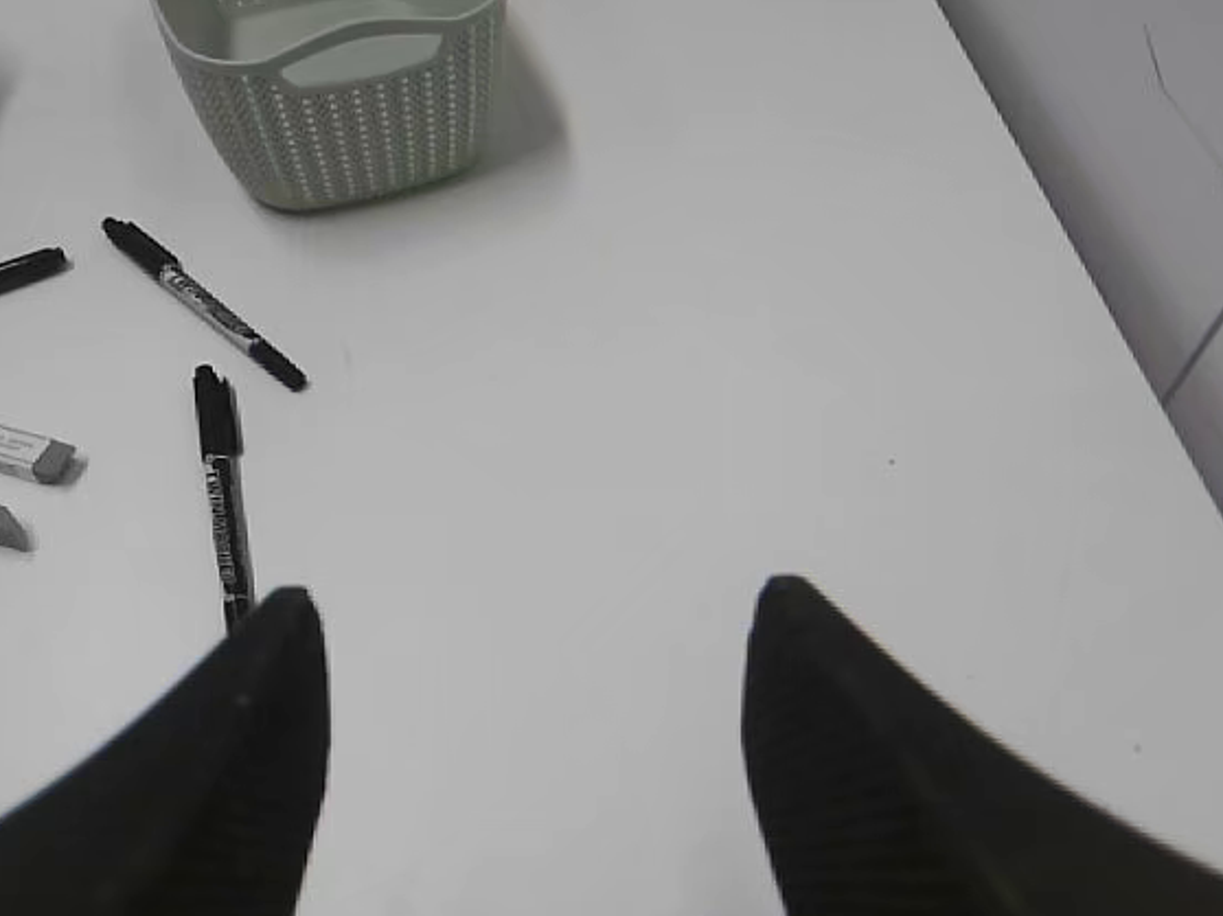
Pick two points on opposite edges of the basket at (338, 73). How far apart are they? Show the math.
Physical span ≈ 13.3 cm
Edge pixels: (183, 82), (494, 82)
Span in the image = 494 - 183 = 311 px
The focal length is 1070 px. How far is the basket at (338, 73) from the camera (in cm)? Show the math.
Depth = focal length * physical span / span in the image = 1070 * 13.3 / 311 = 45.8 cm
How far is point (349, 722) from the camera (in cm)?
36.1
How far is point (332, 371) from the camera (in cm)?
45.4
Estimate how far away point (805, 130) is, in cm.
54.1
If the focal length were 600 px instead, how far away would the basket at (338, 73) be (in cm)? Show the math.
Depth = focal length * physical span / span in the image = 600 * 13.3 / 311 = 25.7 cm
